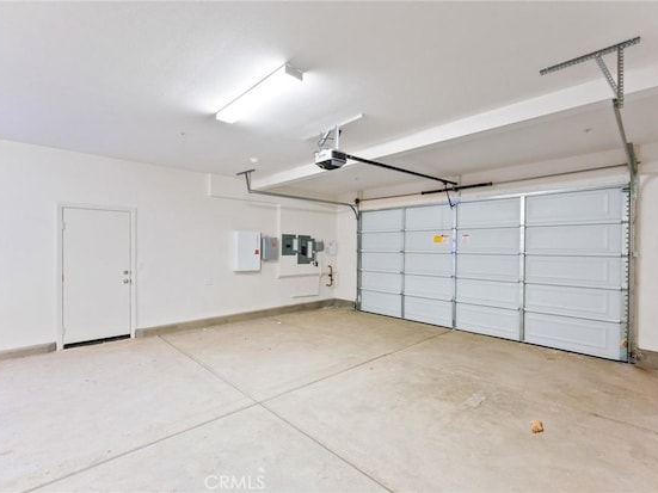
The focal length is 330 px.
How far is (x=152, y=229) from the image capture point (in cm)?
556

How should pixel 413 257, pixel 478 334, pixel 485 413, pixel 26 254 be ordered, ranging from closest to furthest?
pixel 485 413
pixel 26 254
pixel 478 334
pixel 413 257

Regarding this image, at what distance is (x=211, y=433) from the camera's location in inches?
101

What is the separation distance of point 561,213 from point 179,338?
6.19 metres

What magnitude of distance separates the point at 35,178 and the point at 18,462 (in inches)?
150

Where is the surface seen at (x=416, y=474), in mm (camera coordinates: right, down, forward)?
(564, 1461, 2058)

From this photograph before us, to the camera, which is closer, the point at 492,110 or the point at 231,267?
the point at 492,110

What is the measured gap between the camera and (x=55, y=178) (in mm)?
4763

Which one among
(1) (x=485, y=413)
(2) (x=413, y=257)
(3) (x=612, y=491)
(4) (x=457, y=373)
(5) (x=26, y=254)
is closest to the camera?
(3) (x=612, y=491)

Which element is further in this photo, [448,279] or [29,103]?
[448,279]

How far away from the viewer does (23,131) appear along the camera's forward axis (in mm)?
4060

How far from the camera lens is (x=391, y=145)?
4092 millimetres

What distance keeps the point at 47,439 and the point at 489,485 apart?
3.12m

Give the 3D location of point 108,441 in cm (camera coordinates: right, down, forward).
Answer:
(-162, 143, 250)

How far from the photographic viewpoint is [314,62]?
2395 mm

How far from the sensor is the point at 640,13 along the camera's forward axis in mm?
1795

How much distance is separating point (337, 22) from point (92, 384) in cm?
406

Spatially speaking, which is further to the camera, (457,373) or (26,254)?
(26,254)

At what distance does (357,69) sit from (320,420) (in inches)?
111

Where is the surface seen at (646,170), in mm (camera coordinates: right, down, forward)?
(4079, -980, 3942)

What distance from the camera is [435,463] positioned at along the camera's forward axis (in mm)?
2152

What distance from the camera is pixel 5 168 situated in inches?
174

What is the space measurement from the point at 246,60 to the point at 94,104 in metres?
1.84
